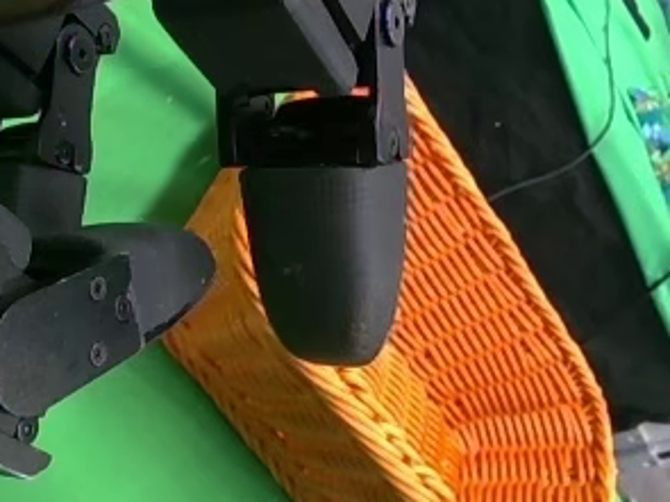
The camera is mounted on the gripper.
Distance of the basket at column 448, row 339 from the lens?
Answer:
Roughly 49.5 cm.
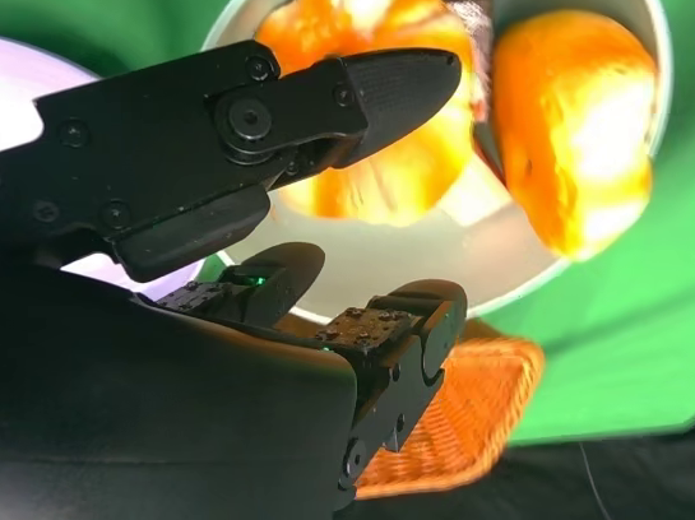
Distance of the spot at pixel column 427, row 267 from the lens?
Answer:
Roughly 29.2 cm.
